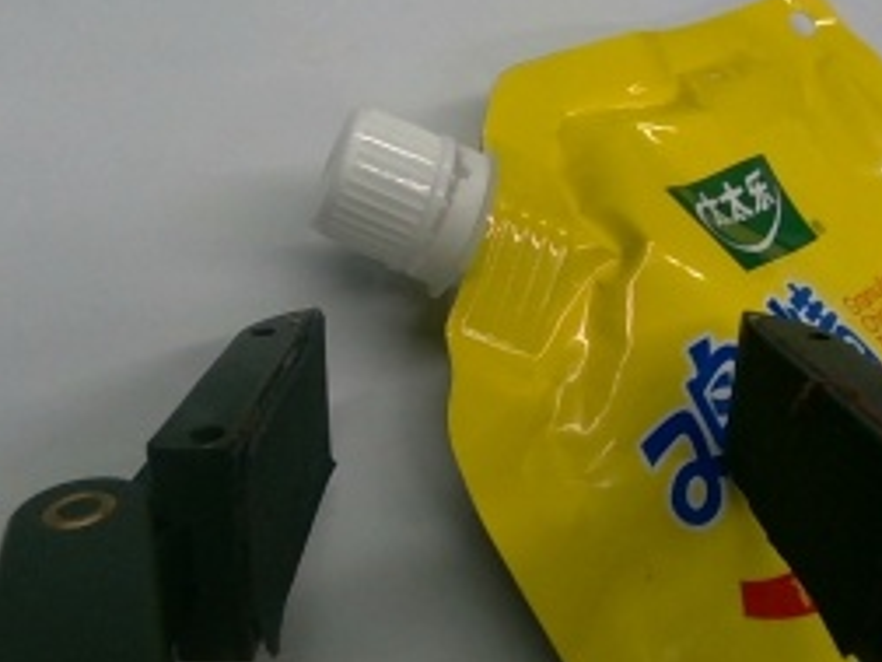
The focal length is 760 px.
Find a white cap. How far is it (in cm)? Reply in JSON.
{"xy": [400, 197], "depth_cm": 10.5}
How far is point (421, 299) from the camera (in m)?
0.127
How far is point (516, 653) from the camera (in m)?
0.106
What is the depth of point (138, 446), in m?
0.104
